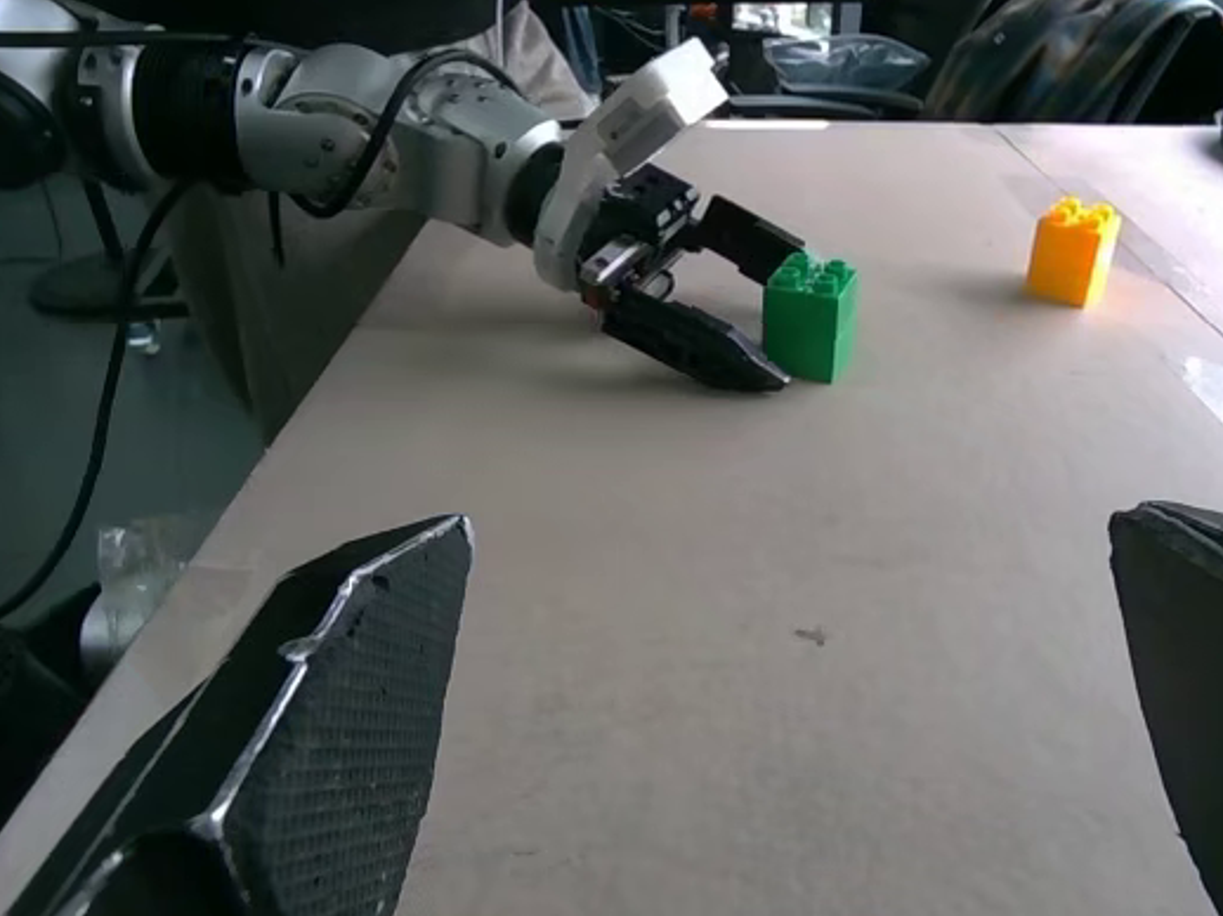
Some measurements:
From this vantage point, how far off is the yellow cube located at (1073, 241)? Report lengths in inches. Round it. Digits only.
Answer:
17
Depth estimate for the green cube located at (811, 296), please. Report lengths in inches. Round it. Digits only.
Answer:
14
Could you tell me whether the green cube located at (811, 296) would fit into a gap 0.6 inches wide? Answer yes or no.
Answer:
No.
